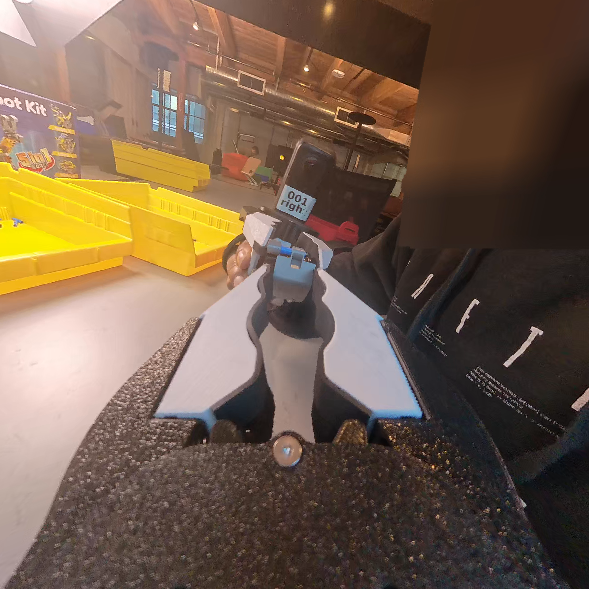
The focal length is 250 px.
Operator: Between the point at column 358, row 63 and the point at column 45, row 28, which is further from where the shot was taken?
[A] the point at column 358, row 63 [B] the point at column 45, row 28
Robot: [A] the point at column 358, row 63
Operator: How far apart, point to point, are the point at column 194, row 100 and the point at column 270, row 433?
[A] 6.419m [B] 2.980m
Robot: [A] 6.419m
Operator: I want to know how far the point at column 194, row 100 is from the camera.
[A] 15.610m [B] 8.729m [C] 4.881m [D] 27.918m
Robot: [C] 4.881m
Operator: What is the depth value of the point at column 76, row 240?
[A] 2.535m [B] 0.801m [C] 0.450m [D] 1.425m
Robot: [C] 0.450m
